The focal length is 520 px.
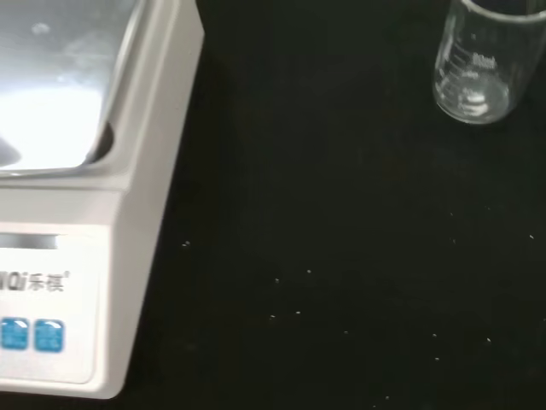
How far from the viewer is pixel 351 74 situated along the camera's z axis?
0.333 meters

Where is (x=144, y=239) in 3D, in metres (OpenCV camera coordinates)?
(-0.064, 0.016, 0.254)

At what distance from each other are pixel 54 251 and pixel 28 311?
2.8 centimetres

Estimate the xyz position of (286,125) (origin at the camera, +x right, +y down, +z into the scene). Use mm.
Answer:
(7, -49, 317)

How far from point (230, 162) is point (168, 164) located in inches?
1.50

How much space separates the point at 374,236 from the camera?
27.4 cm

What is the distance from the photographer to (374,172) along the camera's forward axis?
0.294 meters

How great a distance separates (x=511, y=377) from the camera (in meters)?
0.234

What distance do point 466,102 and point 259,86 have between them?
0.125 metres

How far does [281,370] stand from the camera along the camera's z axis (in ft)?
0.801

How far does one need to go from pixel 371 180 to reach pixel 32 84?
180 millimetres

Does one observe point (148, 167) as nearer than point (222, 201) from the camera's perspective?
Yes

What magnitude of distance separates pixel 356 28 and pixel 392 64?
0.040 metres

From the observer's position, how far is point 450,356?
9.49 inches

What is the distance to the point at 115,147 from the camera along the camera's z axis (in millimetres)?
244

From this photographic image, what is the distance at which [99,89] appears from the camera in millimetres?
246

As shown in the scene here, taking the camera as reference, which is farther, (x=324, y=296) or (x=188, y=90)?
(x=188, y=90)

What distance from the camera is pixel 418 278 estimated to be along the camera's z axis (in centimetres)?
26.1

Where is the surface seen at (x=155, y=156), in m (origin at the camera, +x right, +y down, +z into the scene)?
(-0.062, -0.025, 0.268)

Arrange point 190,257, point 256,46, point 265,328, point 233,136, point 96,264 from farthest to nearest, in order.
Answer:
point 256,46 > point 233,136 > point 190,257 > point 265,328 > point 96,264

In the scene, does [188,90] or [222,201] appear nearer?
[222,201]

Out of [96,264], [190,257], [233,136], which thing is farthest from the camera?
[233,136]

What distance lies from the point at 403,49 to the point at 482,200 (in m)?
0.119
